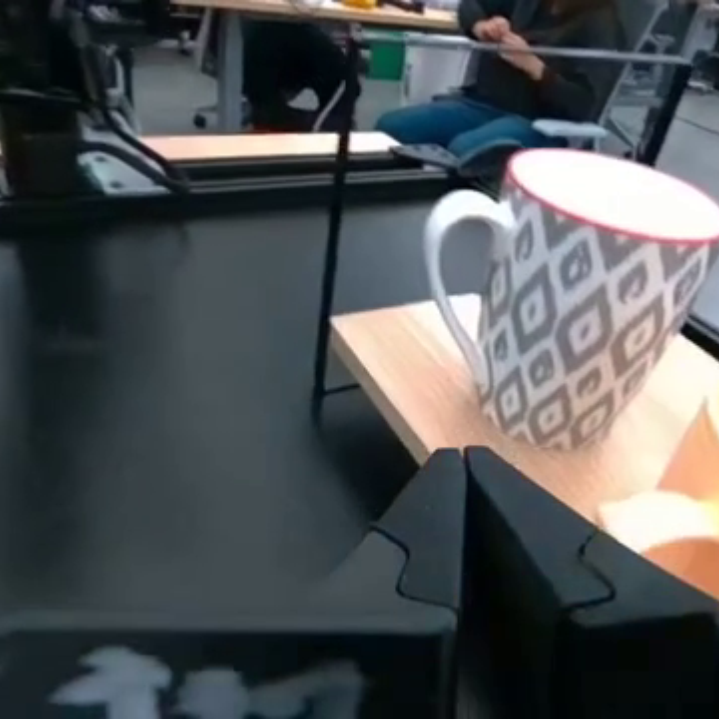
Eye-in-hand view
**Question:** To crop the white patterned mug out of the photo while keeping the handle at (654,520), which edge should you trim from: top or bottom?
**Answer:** Top

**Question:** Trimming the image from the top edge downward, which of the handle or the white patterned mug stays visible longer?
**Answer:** The handle

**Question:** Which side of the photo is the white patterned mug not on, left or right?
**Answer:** Left

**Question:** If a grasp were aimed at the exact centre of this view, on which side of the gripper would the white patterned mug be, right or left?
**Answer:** Right

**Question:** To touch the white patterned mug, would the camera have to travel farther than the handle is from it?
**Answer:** Yes

